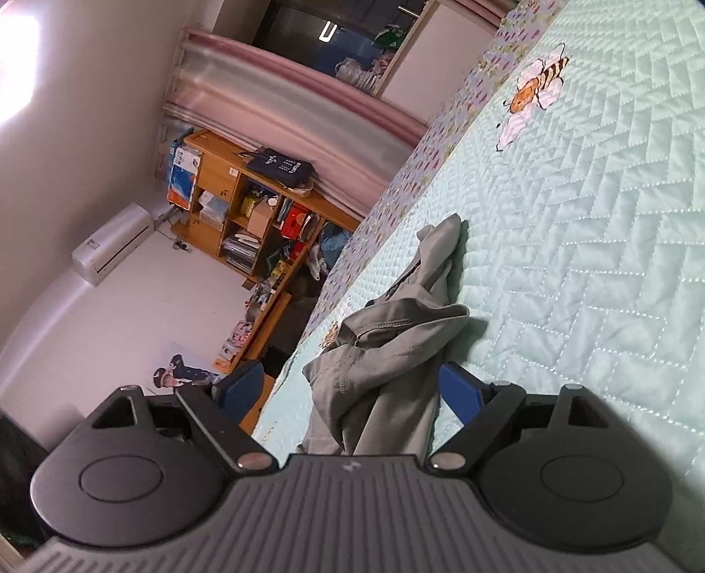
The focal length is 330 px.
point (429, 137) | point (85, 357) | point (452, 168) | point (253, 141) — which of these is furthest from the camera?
point (253, 141)

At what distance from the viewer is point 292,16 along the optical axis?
2187 mm

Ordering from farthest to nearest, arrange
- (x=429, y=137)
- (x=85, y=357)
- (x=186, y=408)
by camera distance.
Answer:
(x=85, y=357)
(x=429, y=137)
(x=186, y=408)

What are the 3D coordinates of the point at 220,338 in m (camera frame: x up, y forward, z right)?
(-0.370, 2.315, -1.012)

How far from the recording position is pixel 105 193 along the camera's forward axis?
6.813 feet

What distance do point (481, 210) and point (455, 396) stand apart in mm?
221

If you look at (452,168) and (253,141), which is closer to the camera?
(452,168)

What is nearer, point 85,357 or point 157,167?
point 85,357

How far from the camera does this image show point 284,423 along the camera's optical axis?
2.002ft

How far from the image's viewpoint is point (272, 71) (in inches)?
72.04

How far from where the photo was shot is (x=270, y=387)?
171.2cm

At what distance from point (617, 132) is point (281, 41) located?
325.0 cm

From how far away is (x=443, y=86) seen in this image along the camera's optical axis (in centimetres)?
171.8

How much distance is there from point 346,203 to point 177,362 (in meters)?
1.645

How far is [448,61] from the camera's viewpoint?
160.5cm

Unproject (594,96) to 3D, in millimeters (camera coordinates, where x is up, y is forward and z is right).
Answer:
(140, 161, 175)

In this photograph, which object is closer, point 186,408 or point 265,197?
point 186,408

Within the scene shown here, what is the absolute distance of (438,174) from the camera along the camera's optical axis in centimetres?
53.8

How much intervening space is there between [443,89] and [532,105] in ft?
6.011

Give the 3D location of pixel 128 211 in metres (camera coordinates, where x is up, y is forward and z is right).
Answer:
(0.674, 2.323, -1.973)

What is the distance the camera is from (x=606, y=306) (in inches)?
4.04

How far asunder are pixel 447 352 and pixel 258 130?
241.7 centimetres

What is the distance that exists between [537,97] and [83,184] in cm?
273.7
